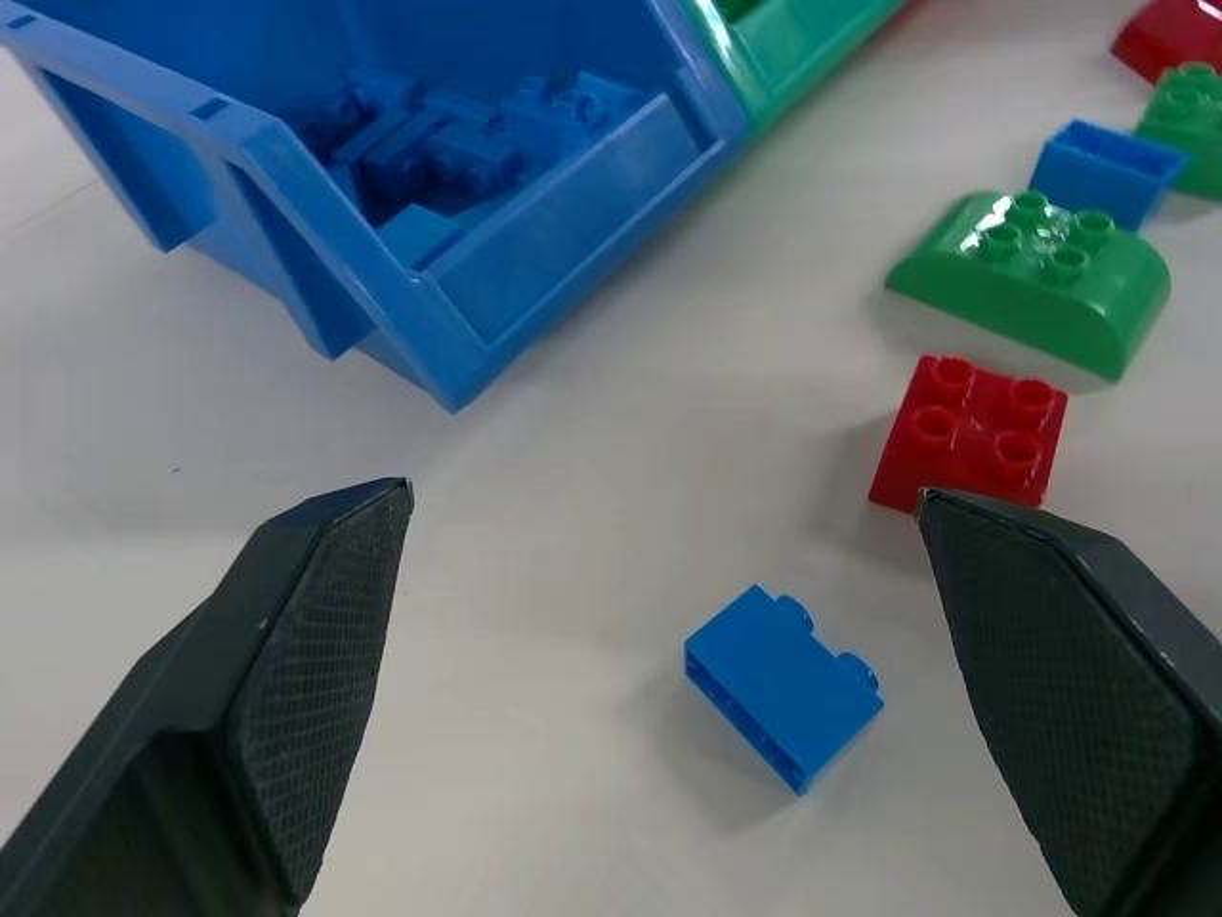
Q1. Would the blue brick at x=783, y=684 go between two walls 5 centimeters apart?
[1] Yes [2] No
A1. [1]

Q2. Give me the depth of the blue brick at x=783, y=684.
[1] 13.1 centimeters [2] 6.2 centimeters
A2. [1]

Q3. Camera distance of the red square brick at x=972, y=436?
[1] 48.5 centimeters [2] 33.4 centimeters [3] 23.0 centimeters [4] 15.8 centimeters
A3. [4]

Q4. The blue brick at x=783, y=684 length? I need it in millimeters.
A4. 31 millimeters.

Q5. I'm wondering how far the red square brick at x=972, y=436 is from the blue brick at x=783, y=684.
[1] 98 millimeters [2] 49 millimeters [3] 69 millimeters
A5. [3]

